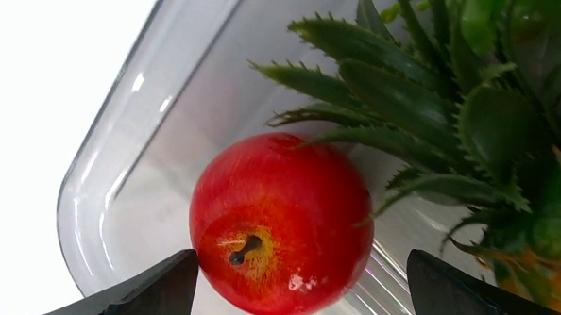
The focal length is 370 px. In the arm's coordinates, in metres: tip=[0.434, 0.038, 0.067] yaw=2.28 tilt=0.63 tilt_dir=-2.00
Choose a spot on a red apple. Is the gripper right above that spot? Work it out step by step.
Red apple: at (281, 245)
Going straight down, the gripper lands at: (301, 259)
Error right in the picture: about -0.002 m
Error up in the picture: about 0.012 m
Picture right, in the arm's axes = (cos(yaw), sin(yaw)) = (cos(2.28), sin(2.28)) = (-0.651, 0.759)
Picture up, in the arm's axes = (-sin(yaw), cos(yaw)) = (-0.759, -0.651)
Move = error right * picture right + error up * picture up = -0.002 * (-0.651, 0.759) + 0.012 * (-0.759, -0.651) = (-0.008, -0.009) m
Goal = tip + move = (0.434, 0.038) + (-0.008, -0.009) = (0.426, 0.029) m
Distance to move = sqrt((-0.008)^2 + (-0.009)^2) = 0.012 m
Lined up (within 0.02 m)? 0.012 < 0.02, so yes
